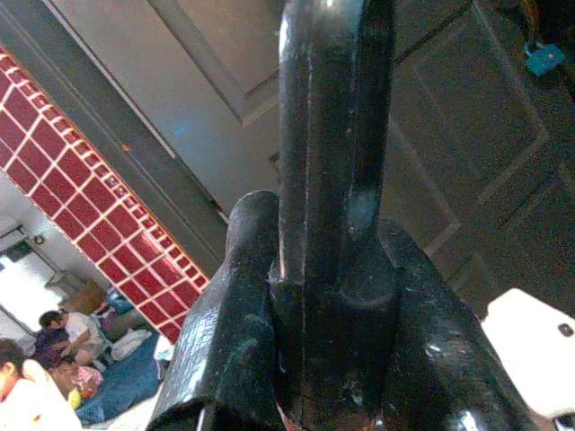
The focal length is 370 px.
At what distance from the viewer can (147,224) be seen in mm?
600

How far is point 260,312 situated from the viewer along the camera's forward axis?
62mm

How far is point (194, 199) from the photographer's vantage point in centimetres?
61.9

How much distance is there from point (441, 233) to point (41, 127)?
740 mm

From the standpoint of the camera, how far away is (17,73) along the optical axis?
0.546 meters

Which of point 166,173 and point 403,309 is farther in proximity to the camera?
point 166,173

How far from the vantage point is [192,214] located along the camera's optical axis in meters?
0.623

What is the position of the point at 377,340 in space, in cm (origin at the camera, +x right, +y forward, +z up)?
(1.5, 6.2, -2.1)

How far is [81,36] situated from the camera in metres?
0.557

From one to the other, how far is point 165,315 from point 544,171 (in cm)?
87.0

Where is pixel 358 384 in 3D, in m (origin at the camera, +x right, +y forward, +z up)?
(0.012, 0.066, -0.031)

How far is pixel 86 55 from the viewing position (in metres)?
0.567

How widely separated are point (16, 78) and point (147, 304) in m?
0.410

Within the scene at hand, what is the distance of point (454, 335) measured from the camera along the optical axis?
0.185ft

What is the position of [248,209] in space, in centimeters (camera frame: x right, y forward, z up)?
(-1.1, 9.6, 0.1)

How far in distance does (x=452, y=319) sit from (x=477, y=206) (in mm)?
810

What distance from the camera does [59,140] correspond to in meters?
0.564

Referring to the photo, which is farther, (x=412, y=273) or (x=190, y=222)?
(x=190, y=222)

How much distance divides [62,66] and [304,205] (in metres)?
0.655

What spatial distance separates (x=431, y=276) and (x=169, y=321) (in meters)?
0.663
